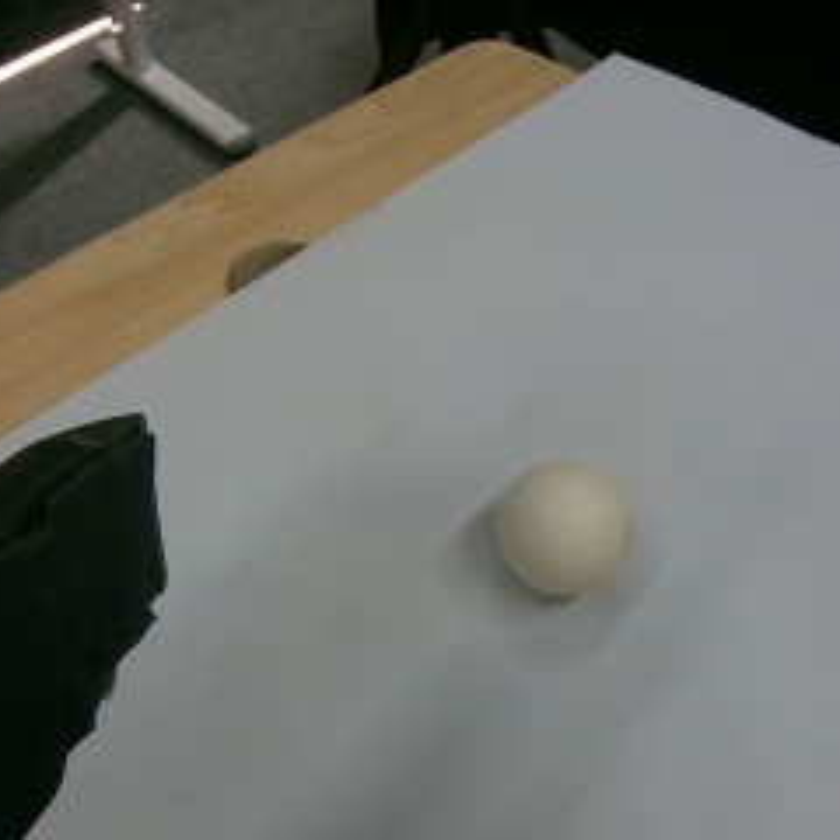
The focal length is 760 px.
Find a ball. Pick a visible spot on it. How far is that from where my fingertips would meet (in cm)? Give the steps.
Where the fingertips would meet: at (526, 471), depth ~ 11.4 cm
Ball: at (561, 526), depth ~ 21.4 cm
Forward = object depth - fingertip depth = 21.4 - 11.4 = 10.0 cm
Right of the fingertips ~ 1.8 cm
Down from the fingertips ~ 2.2 cm
Total distance = sqrt(forward**2 + right**2 + down**2) = sqrt(10.0**2 + 1.8**2 + 2.2**2) = 10.4 cm
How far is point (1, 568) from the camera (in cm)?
6.3
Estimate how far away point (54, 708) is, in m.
0.069
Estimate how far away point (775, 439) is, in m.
0.278
